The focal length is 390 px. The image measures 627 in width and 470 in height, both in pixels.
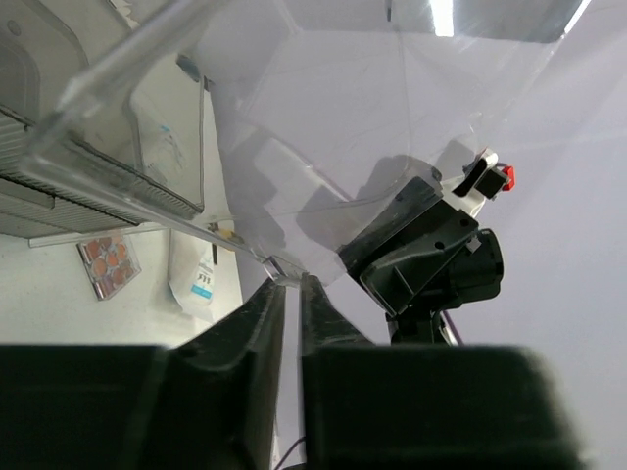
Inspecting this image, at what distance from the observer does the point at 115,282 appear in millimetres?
420

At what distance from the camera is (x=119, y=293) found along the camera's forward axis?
0.43 metres

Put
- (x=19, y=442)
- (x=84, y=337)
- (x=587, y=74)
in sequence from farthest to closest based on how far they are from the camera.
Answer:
(x=587, y=74) > (x=84, y=337) > (x=19, y=442)

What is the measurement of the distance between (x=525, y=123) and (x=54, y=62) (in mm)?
839

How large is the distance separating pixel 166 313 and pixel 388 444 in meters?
0.54

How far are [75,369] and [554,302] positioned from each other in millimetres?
924

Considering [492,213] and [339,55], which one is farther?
[492,213]

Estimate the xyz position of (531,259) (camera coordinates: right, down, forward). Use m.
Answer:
(0.467, 0.044, 0.790)

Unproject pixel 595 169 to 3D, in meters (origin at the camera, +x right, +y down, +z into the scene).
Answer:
(0.577, -0.138, 0.759)

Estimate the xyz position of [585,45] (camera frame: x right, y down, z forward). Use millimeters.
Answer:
(547, -378, 745)

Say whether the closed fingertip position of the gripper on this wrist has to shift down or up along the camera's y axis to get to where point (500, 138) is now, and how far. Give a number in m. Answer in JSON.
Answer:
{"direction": "up", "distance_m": 0.223}

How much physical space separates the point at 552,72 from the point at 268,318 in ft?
2.96

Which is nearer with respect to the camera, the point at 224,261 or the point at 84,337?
the point at 84,337

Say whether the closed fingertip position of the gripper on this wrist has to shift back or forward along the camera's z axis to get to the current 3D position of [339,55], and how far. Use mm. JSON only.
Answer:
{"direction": "forward", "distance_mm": 38}

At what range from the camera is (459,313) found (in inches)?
32.59

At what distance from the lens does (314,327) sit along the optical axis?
0.09 meters

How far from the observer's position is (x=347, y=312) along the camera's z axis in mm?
872

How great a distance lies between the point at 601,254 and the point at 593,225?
5.9 cm

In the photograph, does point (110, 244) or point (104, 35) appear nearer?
point (104, 35)

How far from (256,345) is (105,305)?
0.39 meters

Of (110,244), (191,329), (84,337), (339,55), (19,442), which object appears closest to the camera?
(19,442)

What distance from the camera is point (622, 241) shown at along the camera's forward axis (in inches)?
29.72

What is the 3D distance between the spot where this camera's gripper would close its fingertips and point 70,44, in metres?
0.16

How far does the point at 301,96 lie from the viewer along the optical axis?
0.641 feet

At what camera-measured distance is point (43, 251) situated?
0.34m

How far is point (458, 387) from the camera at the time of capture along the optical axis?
0.03 m

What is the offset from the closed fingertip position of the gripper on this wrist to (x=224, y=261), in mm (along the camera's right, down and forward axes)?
(-154, 29, 604)
